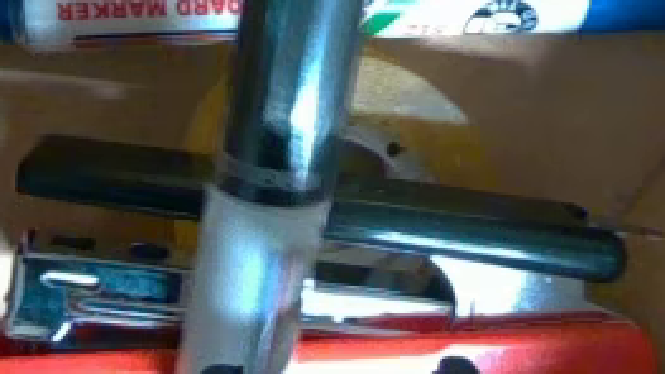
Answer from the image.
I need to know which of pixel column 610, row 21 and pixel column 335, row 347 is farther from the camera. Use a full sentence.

Depth comparison of pixel column 610, row 21 and pixel column 335, row 347: the farther is pixel column 610, row 21.

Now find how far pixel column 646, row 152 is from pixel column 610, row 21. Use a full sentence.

Pixel column 610, row 21 and pixel column 646, row 152 are 3.4 cm apart.

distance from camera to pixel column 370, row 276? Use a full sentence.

From the lens, pixel column 370, row 276 is about 12.5 cm away.

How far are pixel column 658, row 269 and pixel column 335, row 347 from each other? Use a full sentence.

Measured point to point, pixel column 658, row 269 and pixel column 335, row 347 are 6.5 cm apart.

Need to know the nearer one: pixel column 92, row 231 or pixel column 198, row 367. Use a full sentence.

For pixel column 92, row 231 versus pixel column 198, row 367, closer to the camera is pixel column 198, row 367.

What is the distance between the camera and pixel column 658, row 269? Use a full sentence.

The camera sees pixel column 658, row 269 at a depth of 15.1 cm.

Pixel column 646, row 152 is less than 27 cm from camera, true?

yes

